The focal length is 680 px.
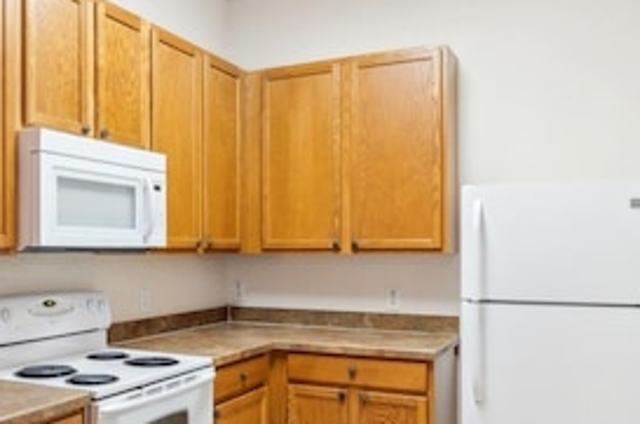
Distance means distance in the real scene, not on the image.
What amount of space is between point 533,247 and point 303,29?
1921 mm

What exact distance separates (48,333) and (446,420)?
1979mm

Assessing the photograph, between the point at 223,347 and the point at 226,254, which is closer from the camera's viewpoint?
the point at 223,347

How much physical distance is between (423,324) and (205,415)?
4.70 ft

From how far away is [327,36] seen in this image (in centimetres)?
395

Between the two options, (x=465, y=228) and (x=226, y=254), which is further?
(x=226, y=254)

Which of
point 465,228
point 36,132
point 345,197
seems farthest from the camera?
point 345,197

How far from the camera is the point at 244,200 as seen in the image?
370cm

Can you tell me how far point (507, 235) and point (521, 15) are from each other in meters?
1.30

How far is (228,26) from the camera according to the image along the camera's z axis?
4.22 m

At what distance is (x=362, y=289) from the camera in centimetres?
380

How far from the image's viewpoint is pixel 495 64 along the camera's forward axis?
3.62m

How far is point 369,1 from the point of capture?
12.7 feet

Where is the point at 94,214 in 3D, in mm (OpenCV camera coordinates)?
(-842, 9, 2453)

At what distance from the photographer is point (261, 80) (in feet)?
12.2

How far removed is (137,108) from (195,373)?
1.14 metres

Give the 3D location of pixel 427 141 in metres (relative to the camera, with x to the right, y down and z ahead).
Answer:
(0.49, -0.33, 3.37)

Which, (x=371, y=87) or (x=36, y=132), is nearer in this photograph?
(x=36, y=132)

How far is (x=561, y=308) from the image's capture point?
2.80 metres

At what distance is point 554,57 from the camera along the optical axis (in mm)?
3528

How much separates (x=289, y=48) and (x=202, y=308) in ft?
5.25

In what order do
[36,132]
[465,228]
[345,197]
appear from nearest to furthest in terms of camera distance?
[36,132], [465,228], [345,197]

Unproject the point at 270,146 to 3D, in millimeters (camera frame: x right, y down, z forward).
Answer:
(-280, -351, 3668)
